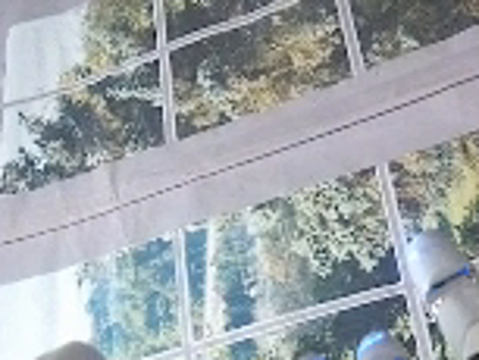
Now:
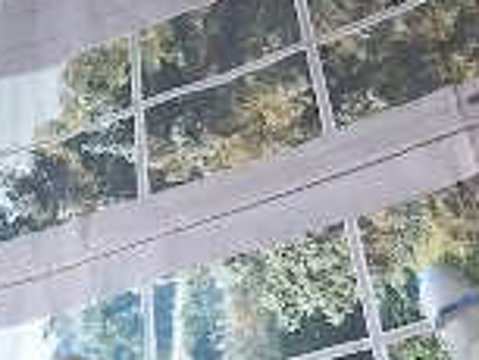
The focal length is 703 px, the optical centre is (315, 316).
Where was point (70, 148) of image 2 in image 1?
[96, 93]
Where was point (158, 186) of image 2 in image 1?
[185, 131]
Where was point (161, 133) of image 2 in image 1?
[187, 76]
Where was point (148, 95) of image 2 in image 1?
[173, 37]
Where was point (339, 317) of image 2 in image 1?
[371, 262]
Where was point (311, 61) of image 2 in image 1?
out of view
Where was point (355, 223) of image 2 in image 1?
[386, 167]
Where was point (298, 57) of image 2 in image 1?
out of view
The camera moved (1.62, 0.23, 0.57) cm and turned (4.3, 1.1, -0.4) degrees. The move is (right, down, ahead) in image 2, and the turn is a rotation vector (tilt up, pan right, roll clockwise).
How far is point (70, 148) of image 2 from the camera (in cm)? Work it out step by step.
Same point in image 1: (96, 93)
Lens distortion: small, but non-square pixels can throw off triangulation
Depth by eye ≈ 76.0 cm
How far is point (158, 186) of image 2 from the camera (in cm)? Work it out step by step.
Same point in image 1: (185, 131)
Lens distortion: small, but non-square pixels can throw off triangulation
Depth by eye ≈ 70.3 cm
